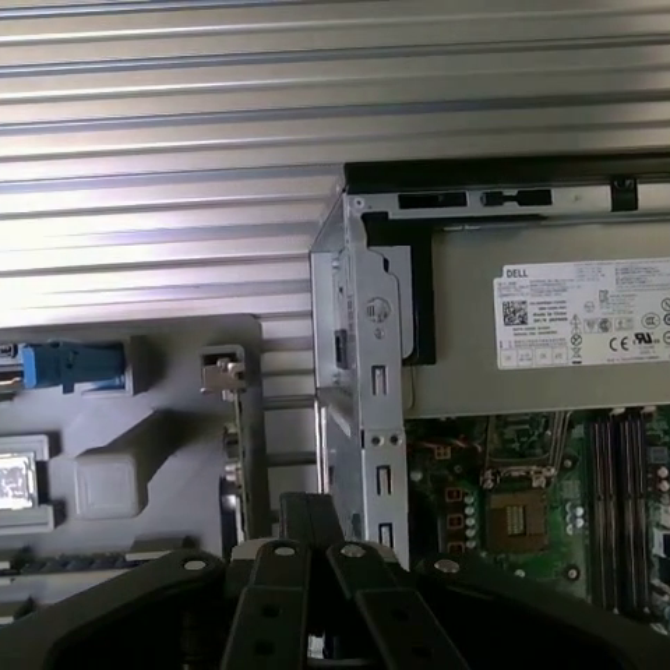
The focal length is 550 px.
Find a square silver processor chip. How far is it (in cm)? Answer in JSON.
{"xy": [7, 473], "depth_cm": 36.0}
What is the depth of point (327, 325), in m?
0.368
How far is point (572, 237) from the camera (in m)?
0.224
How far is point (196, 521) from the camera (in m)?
0.371
